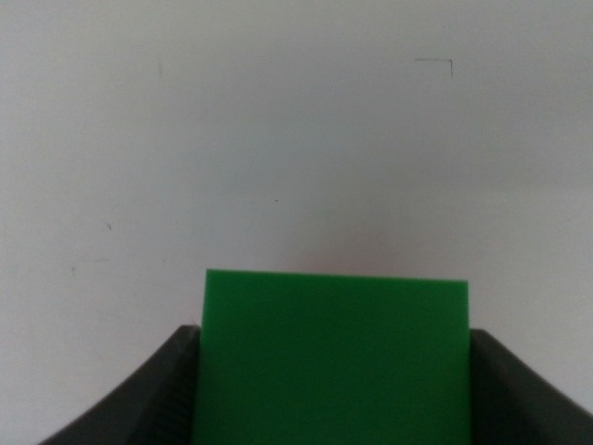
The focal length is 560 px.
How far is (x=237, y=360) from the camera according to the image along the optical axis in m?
0.107

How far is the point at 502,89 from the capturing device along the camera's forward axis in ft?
0.696

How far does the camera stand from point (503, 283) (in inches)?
7.81

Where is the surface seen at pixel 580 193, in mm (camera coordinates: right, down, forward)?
(103, -11, 205)

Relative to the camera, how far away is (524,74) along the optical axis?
213 millimetres

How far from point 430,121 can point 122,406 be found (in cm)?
16.1

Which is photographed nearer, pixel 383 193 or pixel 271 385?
pixel 271 385

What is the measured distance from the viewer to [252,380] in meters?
0.106

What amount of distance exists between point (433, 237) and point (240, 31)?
4.23 inches

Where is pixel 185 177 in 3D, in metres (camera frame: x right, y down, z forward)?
(-0.041, -0.017, 0.206)

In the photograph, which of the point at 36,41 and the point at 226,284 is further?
the point at 36,41

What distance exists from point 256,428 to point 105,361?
0.357 feet

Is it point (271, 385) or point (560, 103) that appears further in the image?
point (560, 103)

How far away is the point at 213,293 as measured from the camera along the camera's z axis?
0.112m

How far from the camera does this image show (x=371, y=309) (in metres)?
0.110

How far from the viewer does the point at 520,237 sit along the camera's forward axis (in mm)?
202

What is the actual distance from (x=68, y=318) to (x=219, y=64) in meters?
0.108

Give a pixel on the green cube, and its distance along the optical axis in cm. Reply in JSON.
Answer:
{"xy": [334, 372], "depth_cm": 10.6}
